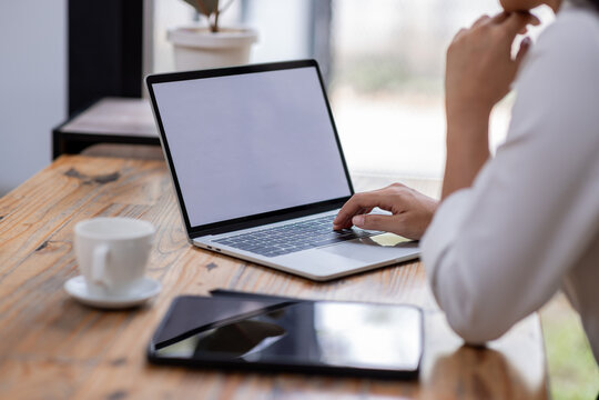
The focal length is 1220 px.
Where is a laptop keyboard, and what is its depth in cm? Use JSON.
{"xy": [292, 237], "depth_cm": 136.5}
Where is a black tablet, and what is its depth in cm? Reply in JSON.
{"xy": [290, 336], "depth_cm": 110.1}
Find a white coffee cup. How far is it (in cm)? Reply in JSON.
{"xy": [112, 253], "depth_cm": 112.8}
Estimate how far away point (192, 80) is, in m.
1.428
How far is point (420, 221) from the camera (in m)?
1.356
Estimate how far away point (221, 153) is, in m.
1.423
